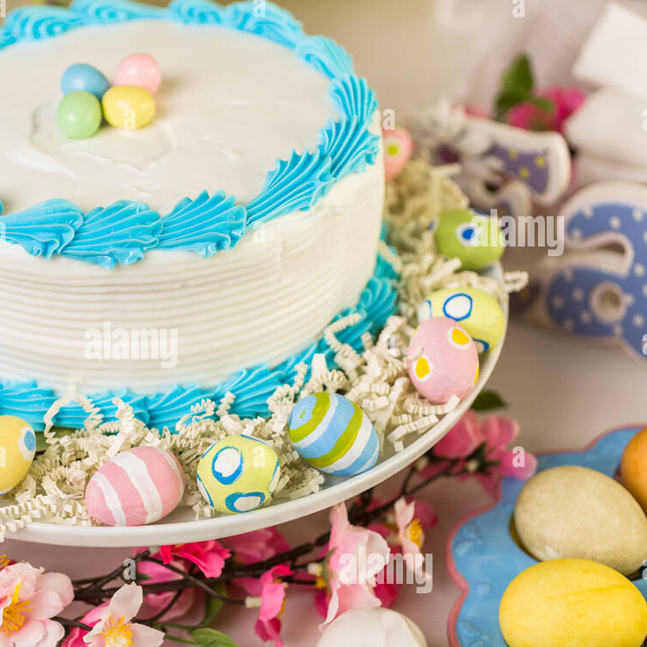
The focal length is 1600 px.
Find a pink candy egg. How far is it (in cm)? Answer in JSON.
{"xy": [135, 488], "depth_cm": 57.2}
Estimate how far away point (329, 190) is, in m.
0.62
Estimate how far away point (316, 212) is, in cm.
61.0
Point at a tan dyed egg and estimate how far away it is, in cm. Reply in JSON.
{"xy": [581, 519], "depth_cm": 63.6}
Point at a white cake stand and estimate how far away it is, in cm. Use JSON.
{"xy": [183, 514], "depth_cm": 59.3}
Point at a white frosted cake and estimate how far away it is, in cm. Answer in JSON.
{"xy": [126, 211], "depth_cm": 59.3}
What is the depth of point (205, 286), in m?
0.60
